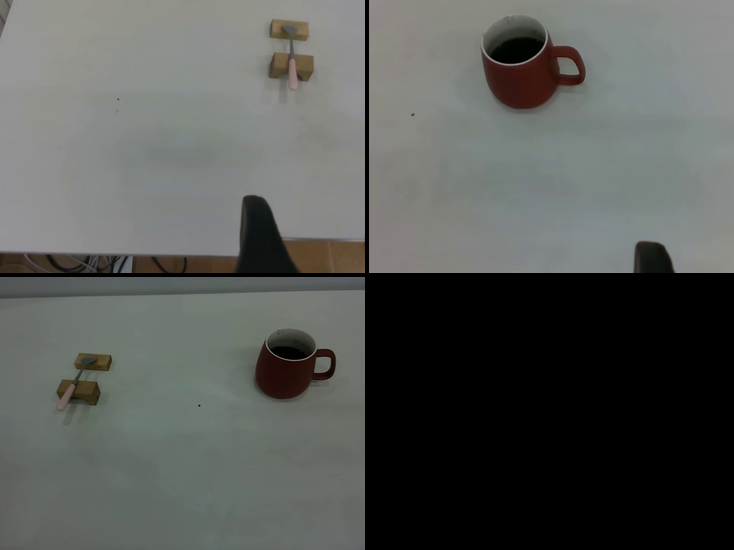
What's the camera's distance to point (x=533, y=268)? Reply in plain English.
The depth of point (x=533, y=268) is 46.6 centimeters.
What's the camera's distance to point (x=418, y=45)? Reply in plain English.
Measured from the camera, point (x=418, y=45) is 63.9 centimeters away.
Tell me the distance between the camera and point (x=582, y=174). Reply in plain English.
Point (x=582, y=174) appears at a camera distance of 52.0 centimeters.
How distant is point (x=582, y=174) from point (x=533, y=268)? Reply in plain English.
The straight-line distance between point (x=533, y=268) and point (x=582, y=174) is 12.4 centimeters.
What depth does the camera see point (x=646, y=187) at? Reply in plain English.
Along the camera's viewing axis, point (x=646, y=187) is 50.7 centimeters out.
Between point (x=588, y=234) and point (x=370, y=58), what's closest to the camera? Reply in plain English.
Looking at point (x=588, y=234) and point (x=370, y=58), the camera sits closer to point (x=588, y=234).
distance camera point (x=398, y=98)
Reply in plain English.
Point (x=398, y=98) lies at roughly 59.2 centimeters from the camera.
